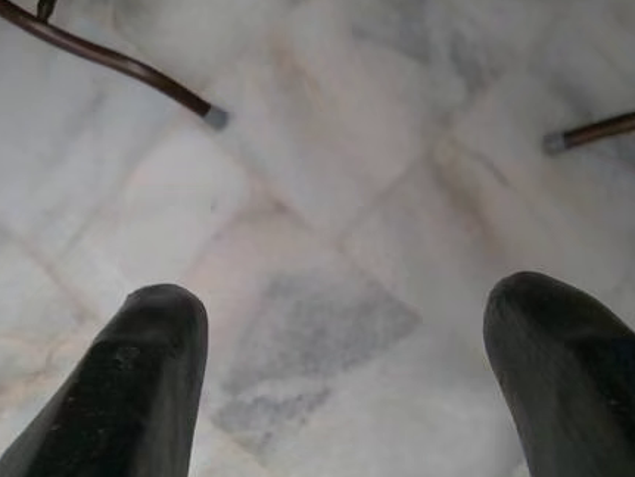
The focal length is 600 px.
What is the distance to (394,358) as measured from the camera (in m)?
0.674

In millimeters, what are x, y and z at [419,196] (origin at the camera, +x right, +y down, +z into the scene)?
(124, -50, 741)

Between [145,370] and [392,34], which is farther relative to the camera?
[392,34]

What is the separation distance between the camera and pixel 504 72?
82.6cm

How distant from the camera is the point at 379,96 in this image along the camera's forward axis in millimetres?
802

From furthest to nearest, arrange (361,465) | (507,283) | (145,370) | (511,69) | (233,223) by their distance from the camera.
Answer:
(511,69) > (233,223) > (361,465) > (507,283) > (145,370)

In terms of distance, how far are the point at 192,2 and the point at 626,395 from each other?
2.940 feet

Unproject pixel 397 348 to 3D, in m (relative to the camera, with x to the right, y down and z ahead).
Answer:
(0.090, 0.126, 0.678)

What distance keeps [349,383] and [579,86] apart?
1.682 ft

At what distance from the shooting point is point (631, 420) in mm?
63

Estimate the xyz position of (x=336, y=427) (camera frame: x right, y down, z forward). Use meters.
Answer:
(0.021, 0.210, 0.651)

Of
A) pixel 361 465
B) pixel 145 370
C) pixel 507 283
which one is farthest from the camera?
pixel 361 465

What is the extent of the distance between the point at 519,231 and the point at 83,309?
1.737ft

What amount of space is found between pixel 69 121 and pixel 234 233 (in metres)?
0.287

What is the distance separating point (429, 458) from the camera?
0.638 m

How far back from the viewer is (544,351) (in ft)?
0.270

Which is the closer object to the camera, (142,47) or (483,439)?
(483,439)

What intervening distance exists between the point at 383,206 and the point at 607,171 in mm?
294

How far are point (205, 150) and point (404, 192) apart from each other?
0.257 meters

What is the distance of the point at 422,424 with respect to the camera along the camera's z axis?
25.59 inches

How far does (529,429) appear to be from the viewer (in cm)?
8.6

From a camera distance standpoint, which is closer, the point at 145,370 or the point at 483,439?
the point at 145,370

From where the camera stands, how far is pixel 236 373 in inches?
26.51
